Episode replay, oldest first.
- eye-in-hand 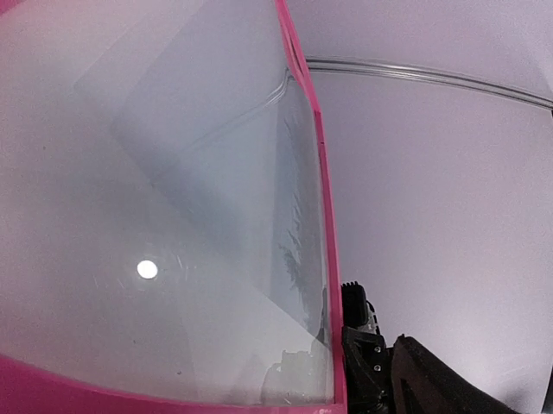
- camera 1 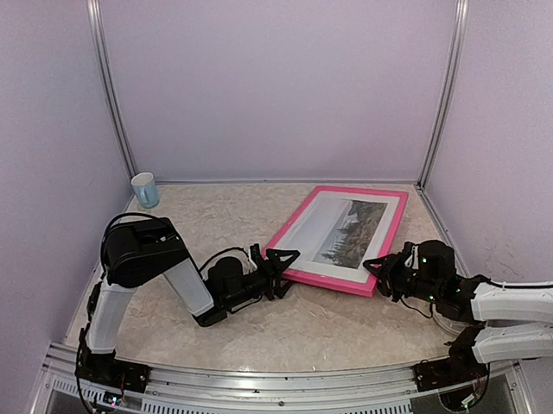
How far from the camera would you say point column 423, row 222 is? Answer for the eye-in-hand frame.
About 664 mm.
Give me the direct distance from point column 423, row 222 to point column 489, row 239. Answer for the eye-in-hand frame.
About 209 mm.
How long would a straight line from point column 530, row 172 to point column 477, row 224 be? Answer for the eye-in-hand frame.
About 273 mm.
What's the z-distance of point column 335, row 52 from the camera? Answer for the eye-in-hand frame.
About 648 mm.
